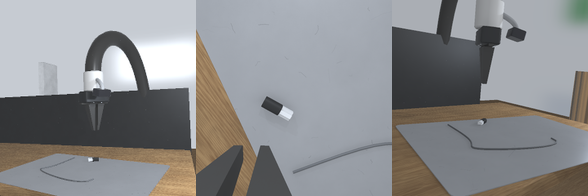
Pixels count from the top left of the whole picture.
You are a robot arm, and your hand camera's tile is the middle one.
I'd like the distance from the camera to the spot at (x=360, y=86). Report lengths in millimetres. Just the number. 234
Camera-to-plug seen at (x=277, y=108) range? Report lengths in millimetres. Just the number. 221
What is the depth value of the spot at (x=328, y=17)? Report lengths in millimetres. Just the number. 214
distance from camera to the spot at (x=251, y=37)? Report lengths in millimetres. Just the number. 214
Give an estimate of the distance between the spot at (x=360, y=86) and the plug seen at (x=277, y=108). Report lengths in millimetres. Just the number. 104
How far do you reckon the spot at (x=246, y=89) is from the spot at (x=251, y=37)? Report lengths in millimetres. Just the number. 61
